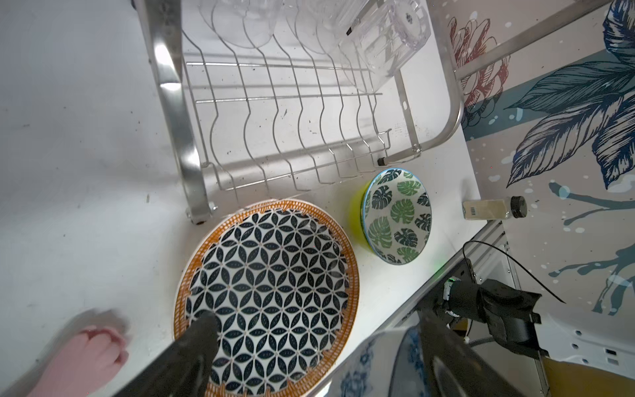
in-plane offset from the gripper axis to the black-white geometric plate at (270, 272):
left: 52 millimetres, down: 109 millimetres
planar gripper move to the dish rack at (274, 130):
left: 53 millimetres, up: 23 millimetres
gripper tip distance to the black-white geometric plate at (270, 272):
183 millimetres
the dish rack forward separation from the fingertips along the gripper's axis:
251 millimetres
